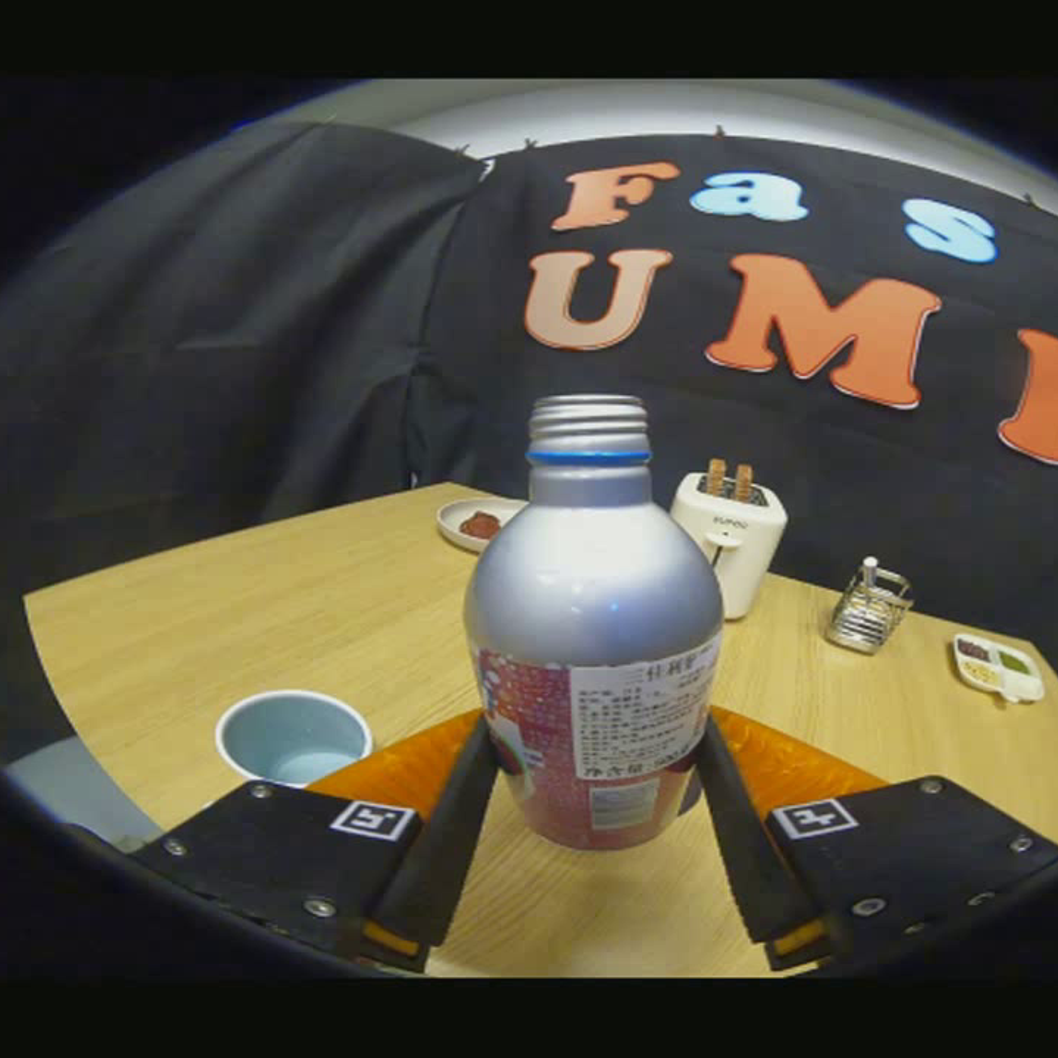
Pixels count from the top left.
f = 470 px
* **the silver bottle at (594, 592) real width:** 6.1 centimeters
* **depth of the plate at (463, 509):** 79.0 centimeters
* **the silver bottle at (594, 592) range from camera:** 9.8 centimeters
